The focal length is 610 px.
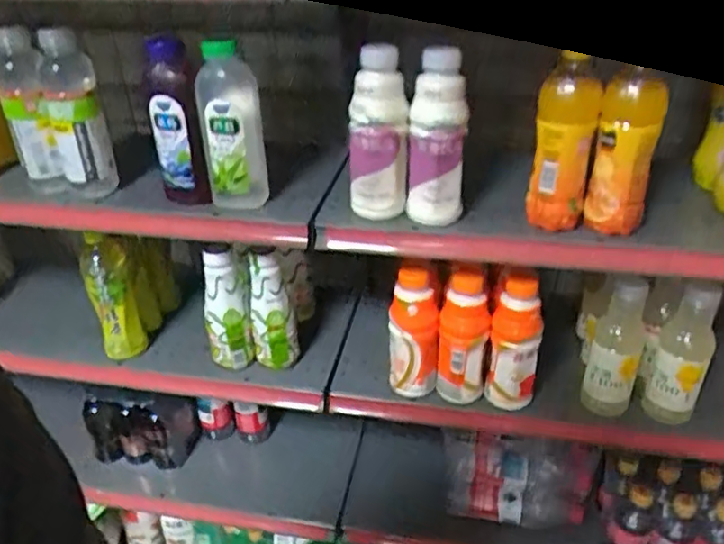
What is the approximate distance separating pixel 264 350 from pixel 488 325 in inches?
13.50

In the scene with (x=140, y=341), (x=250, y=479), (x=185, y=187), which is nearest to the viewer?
(x=185, y=187)

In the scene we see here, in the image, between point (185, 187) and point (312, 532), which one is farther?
point (312, 532)

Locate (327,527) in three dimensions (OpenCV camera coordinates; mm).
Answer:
(-61, 452, 1089)

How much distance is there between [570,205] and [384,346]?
44.4cm

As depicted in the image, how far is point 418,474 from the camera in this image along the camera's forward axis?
3.754 feet

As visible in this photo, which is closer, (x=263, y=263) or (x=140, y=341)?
(x=263, y=263)

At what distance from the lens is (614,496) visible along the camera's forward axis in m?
0.993

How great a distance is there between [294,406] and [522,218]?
16.92 inches

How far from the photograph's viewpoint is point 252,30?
1.031 meters

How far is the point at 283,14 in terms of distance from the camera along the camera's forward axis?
940 mm

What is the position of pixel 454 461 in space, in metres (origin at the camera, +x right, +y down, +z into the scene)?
(0.167, 0.342, 1.110)

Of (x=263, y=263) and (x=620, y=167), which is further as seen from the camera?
(x=263, y=263)

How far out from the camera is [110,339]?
94.9 centimetres

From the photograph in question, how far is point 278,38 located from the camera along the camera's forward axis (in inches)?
38.05

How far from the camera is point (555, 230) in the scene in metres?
0.696

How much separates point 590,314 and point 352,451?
1.833 feet

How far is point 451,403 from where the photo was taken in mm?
865

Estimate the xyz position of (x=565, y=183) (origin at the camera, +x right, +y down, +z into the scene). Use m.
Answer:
(0.246, -0.108, 0.746)

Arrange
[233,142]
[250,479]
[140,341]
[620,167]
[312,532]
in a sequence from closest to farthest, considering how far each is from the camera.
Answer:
[620,167], [233,142], [140,341], [312,532], [250,479]

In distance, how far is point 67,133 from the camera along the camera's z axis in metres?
0.783

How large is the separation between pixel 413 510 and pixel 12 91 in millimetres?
931

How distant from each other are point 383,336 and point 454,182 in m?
0.393
